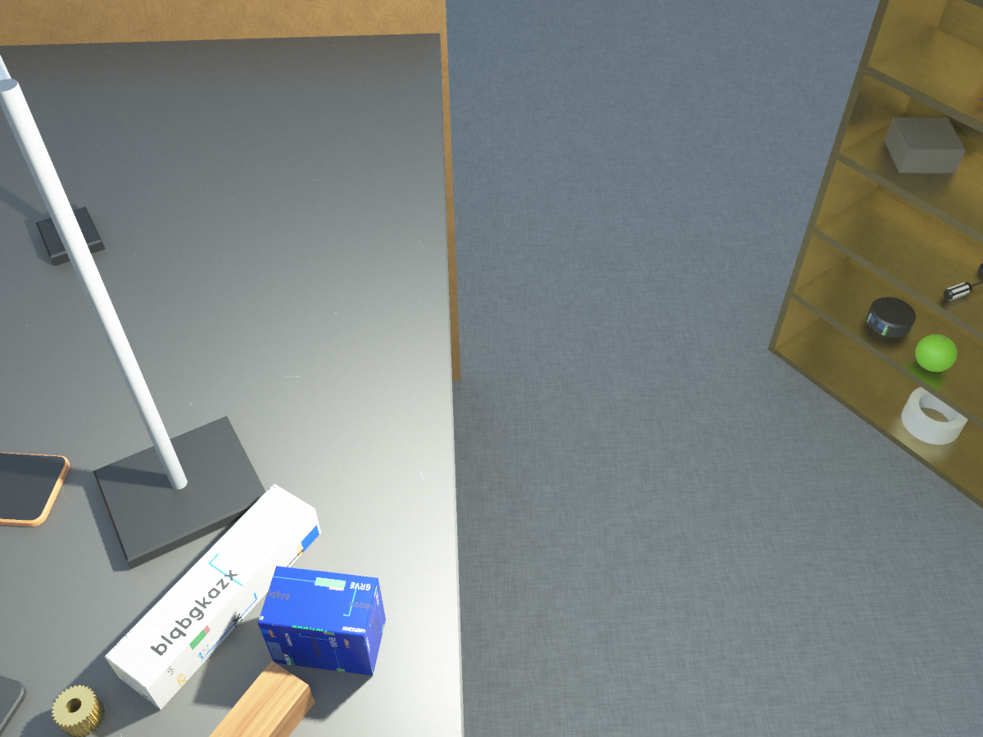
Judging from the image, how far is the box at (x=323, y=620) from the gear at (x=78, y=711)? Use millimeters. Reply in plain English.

Around 193 mm.

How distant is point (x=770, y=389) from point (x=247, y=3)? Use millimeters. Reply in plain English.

It's about 1257 mm.

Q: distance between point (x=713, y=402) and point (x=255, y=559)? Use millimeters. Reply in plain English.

They're about 1352 mm apart.

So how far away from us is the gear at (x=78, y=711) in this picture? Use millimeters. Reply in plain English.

The depth is 685 mm.

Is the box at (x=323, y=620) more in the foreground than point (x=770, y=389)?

Yep

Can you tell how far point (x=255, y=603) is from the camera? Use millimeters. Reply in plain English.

Around 766 mm.

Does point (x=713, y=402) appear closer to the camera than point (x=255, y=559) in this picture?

Nope

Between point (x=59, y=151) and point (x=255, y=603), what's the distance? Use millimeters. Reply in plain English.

I get 727 mm.

